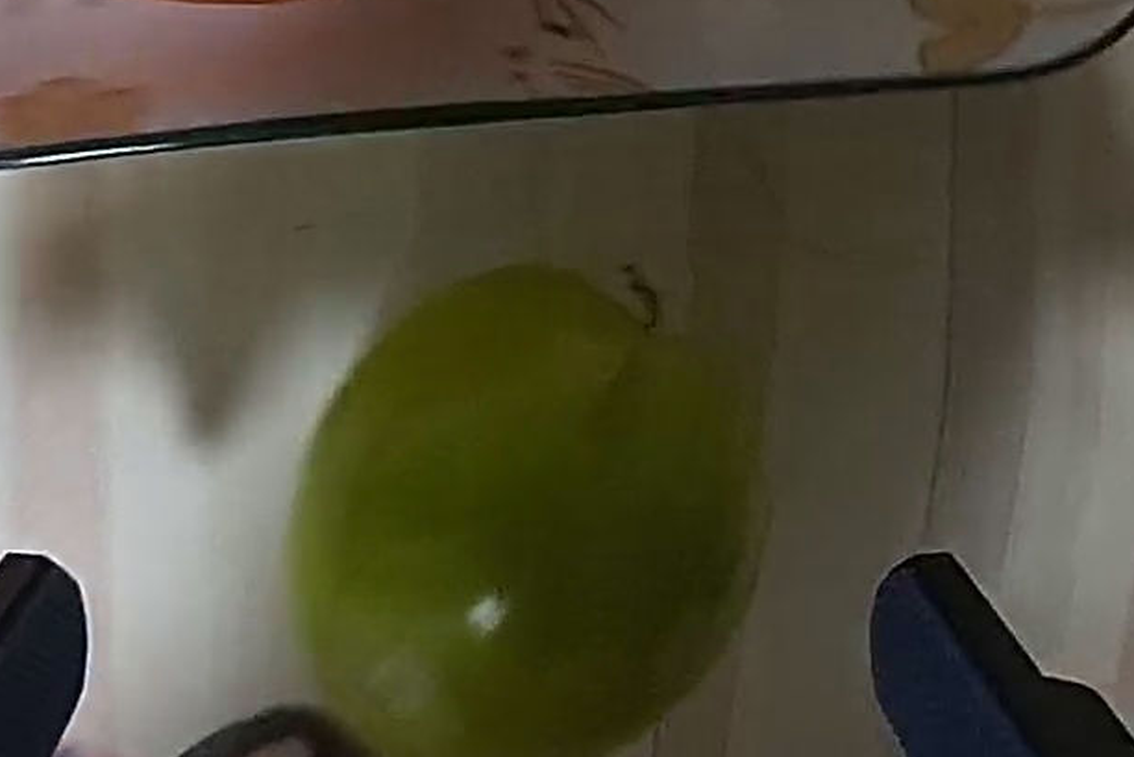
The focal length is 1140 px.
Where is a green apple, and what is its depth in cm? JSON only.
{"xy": [531, 495], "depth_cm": 11.1}
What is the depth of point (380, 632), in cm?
11.6
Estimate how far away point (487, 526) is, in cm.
11.2
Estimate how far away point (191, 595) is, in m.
0.159
